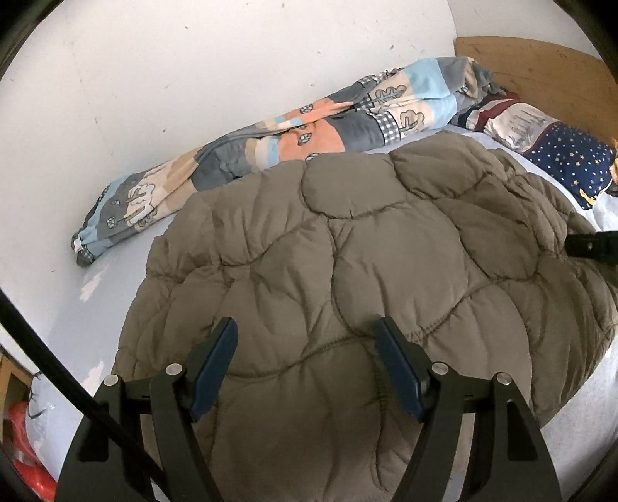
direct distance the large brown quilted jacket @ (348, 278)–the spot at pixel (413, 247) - 0.049 m
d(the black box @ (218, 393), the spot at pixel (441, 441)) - can't see any black box
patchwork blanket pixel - (301, 128)
